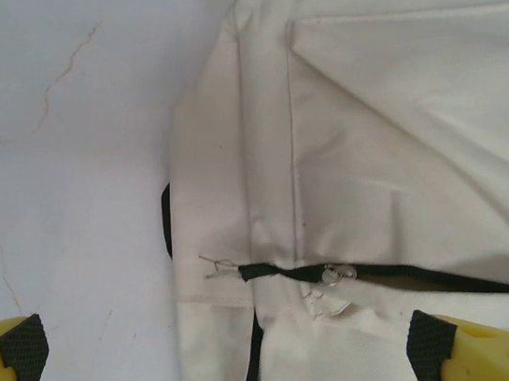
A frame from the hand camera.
The end effector reaches the backpack at <359, 134> with its fingertips after moving 0.076 m right, 0.012 m up and 0.134 m forward.
To bring the tool in line with the dark zipper at <368, 271>, nudge it right.
The estimated depth of the dark zipper at <368, 271> from the camera is 0.191 m.
